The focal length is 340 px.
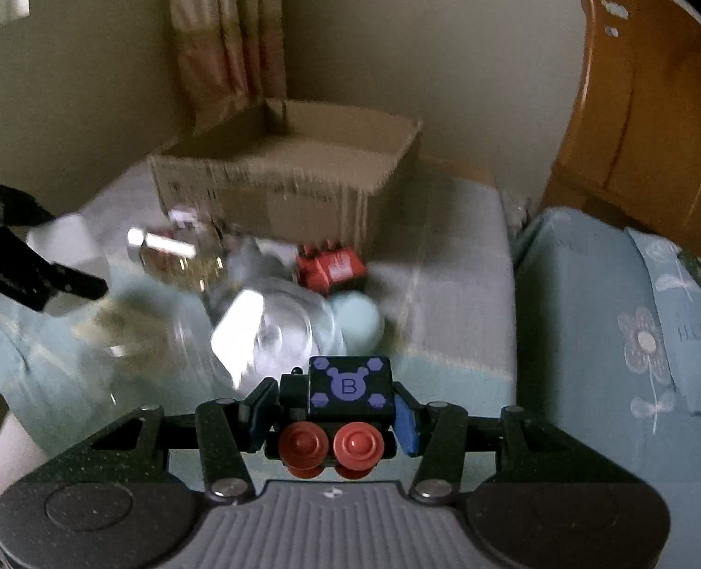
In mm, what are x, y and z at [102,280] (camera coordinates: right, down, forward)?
(-175, -6, 201)

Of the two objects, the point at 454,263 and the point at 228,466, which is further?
the point at 454,263

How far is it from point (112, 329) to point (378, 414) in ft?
0.827

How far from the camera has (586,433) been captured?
308 mm

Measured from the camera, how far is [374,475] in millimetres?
189

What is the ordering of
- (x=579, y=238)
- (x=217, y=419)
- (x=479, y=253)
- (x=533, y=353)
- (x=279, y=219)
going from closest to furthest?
(x=217, y=419), (x=279, y=219), (x=479, y=253), (x=533, y=353), (x=579, y=238)

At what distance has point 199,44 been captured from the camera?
55.1cm

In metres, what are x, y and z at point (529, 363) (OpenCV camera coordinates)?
(0.255, 0.108, 0.434)

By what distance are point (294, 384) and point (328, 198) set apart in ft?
0.619

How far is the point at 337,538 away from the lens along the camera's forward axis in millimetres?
42

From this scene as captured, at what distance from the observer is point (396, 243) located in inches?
13.78

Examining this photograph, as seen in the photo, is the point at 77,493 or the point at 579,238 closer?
the point at 77,493

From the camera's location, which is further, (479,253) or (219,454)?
(479,253)

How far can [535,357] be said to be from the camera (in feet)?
1.419

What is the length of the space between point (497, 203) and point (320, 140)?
0.277m

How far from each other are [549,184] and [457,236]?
20.49 inches

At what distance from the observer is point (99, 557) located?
0.088 ft

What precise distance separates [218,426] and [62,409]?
227 millimetres

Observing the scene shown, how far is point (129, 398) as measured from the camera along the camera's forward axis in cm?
20.5

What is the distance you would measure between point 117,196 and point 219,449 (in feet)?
1.541

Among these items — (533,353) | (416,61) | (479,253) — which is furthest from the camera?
(416,61)

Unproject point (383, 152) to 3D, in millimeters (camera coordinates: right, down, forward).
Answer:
(50, -194, 484)

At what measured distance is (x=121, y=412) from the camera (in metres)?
0.196
